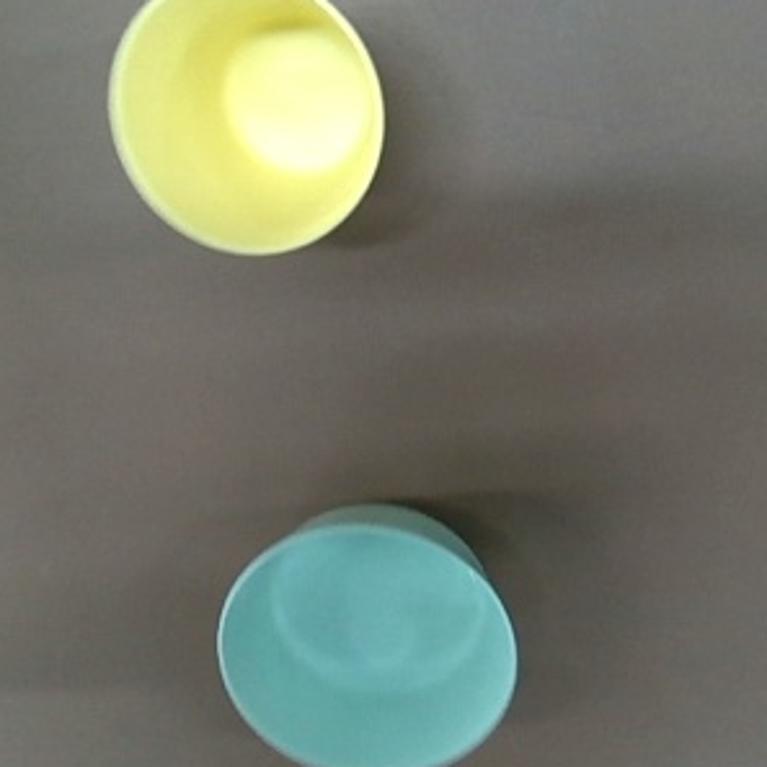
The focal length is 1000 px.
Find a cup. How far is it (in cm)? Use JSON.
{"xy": [244, 83], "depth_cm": 34.8}
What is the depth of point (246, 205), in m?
0.353
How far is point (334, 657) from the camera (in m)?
0.460
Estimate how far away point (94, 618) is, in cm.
45.3
